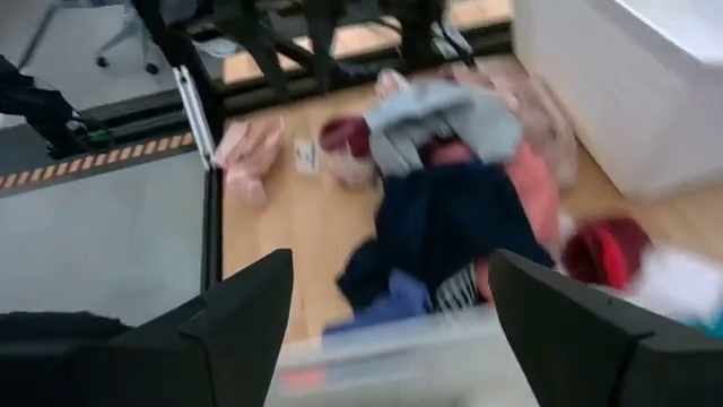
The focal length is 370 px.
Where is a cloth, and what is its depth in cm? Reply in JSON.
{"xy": [450, 218], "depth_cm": 35.3}
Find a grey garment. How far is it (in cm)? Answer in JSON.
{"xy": [437, 109], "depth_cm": 41.5}
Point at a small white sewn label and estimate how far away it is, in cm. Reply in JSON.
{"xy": [305, 147], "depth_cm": 56.3}
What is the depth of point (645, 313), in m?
0.067
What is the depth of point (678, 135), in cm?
33.5
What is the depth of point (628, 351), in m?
0.060
